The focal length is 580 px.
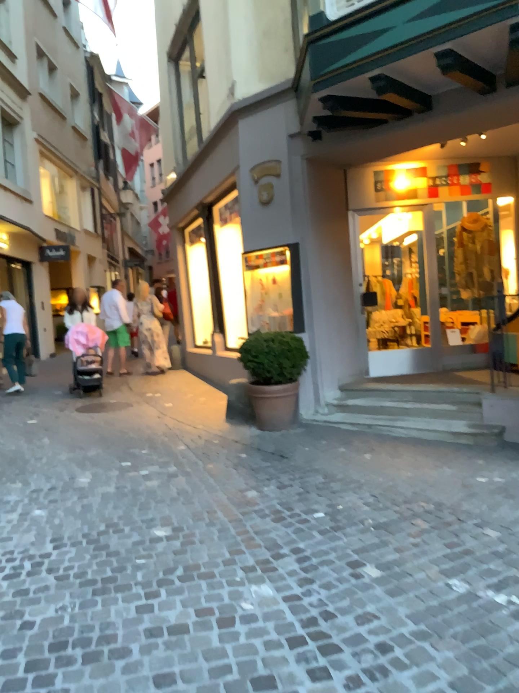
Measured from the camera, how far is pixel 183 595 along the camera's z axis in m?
2.65

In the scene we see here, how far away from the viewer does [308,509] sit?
3.65 metres

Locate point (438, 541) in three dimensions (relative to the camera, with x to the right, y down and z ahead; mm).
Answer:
(959, 1080, 3094)

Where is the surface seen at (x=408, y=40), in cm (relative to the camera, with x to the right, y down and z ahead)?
(110, -219, 425)

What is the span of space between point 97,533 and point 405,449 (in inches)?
108

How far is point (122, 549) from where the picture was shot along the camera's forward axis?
10.4 ft

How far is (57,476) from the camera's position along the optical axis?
4.54 m

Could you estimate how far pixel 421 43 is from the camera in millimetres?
4211

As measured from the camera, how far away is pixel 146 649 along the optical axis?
2.26 metres

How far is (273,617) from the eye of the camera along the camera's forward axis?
8.00ft

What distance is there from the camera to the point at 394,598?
254cm

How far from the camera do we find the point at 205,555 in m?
3.06

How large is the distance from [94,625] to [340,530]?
56.6 inches

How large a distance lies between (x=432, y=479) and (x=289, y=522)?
125 centimetres

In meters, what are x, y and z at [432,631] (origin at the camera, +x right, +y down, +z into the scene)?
(0.69, 1.15, 2.29)
